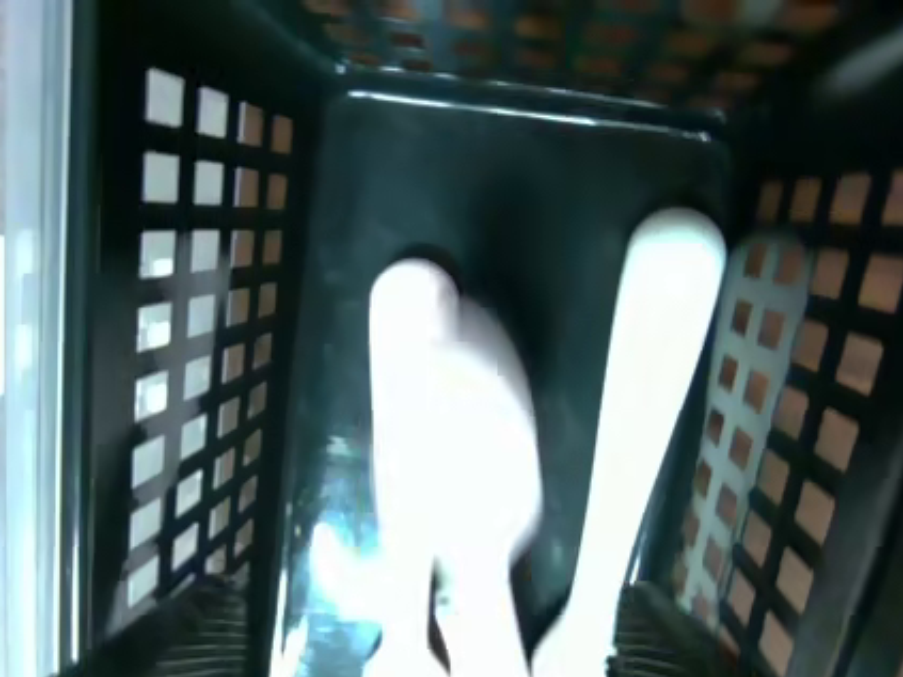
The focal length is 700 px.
Taking rightward in the camera view as positive, is the sideways position of the fork @ column 673, row 263 minus that of the gripper positive or negative? Answer: Positive.
Should the operator aim the camera further left or right to push the fork @ column 673, row 263 out of the frame sooner? Answer: Left.
